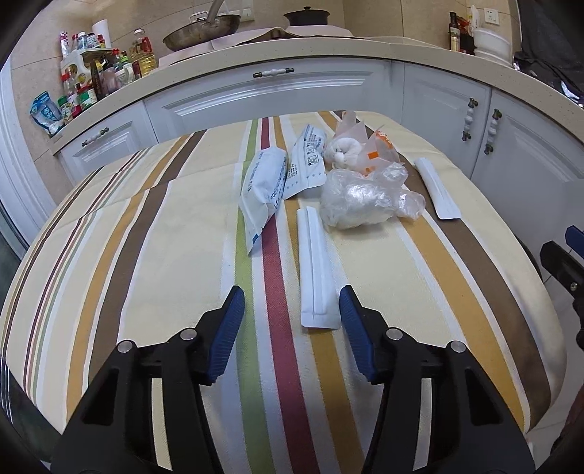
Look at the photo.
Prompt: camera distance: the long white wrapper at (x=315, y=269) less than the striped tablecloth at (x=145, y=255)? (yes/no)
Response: yes

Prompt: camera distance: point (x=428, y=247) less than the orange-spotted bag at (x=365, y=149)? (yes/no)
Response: yes

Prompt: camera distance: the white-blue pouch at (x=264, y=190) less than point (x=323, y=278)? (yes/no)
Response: no

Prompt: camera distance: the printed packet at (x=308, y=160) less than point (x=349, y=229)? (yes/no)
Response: no

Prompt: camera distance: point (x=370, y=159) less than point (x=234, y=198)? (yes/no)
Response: yes

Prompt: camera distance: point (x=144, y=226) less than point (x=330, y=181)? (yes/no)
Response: no

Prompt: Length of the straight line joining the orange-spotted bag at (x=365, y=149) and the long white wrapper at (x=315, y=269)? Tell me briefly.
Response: Roughly 11 cm in a straight line.

